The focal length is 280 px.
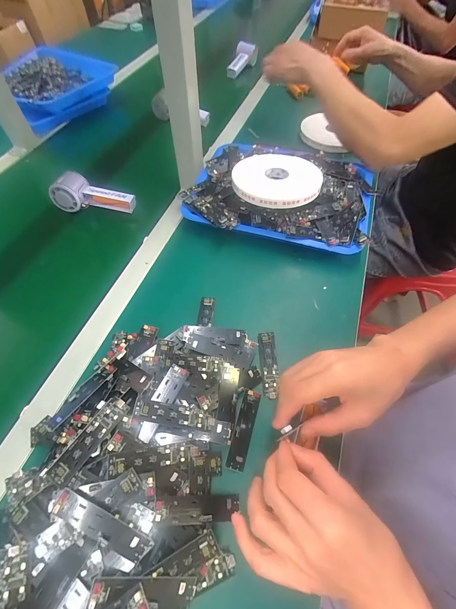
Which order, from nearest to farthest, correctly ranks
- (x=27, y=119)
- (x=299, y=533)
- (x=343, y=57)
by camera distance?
(x=299, y=533), (x=27, y=119), (x=343, y=57)

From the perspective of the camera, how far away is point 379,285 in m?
0.950

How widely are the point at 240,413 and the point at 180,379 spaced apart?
8.7cm

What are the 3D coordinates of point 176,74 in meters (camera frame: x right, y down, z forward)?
(-0.079, -0.353, 0.429)

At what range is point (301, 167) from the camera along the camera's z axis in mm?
490

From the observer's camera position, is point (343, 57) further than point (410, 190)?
Yes

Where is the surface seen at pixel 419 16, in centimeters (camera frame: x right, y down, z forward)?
(85.3, -128.4, 124.8)

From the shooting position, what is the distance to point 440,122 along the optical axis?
514 millimetres

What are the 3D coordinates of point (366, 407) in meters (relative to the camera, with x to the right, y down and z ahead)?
(0.136, 0.101, 0.274)

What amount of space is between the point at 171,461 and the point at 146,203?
27.71 inches

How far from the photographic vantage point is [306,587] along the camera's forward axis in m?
0.215

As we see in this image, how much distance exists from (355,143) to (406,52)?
51.7 centimetres

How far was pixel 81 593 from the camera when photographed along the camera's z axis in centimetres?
23.6

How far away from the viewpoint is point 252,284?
524 millimetres

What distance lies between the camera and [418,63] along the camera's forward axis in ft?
2.660

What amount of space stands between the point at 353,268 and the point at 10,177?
31.78 inches

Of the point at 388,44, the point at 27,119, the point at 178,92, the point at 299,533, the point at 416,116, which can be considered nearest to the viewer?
the point at 299,533

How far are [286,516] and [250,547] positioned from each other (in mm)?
42

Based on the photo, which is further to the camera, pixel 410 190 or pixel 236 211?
pixel 410 190

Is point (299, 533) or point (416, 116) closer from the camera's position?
point (299, 533)

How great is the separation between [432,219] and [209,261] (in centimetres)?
61.0

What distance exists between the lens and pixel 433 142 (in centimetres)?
53.2

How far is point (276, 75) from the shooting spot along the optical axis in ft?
2.166
